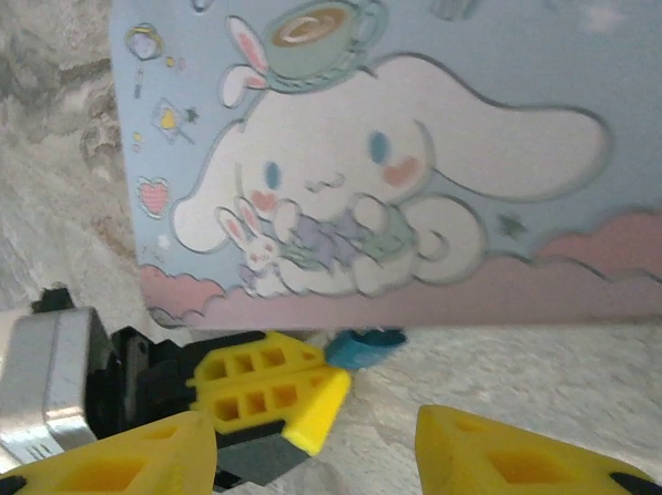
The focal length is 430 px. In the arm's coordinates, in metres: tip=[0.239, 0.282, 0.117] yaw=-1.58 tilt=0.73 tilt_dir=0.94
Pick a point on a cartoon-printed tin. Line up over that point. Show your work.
Cartoon-printed tin: pixel (345, 163)
Going straight down, the gripper lands at: (462, 340)
Error right in the image ≈ -0.007 m
Error up in the image ≈ 0.062 m
Image right, in the arm's axes = (cos(yaw), sin(yaw)) = (cos(-1.58), sin(-1.58)) = (-0.009, -1.000)
Image up, in the arm's axes = (-sin(yaw), cos(yaw)) = (1.000, -0.009)
Move = error right × image right + error up × image up = -0.007 × (-0.009, -1.000) + 0.062 × (1.000, -0.009) = (0.062, 0.006) m
Goal = tip + move = (0.239, 0.282) + (0.062, 0.006) = (0.301, 0.288) m
Length of the move = √(0.062² + 0.006²) = 0.062 m
Lined up before the move (within 0.02 m)? 0.062 ≥ 0.02, so no
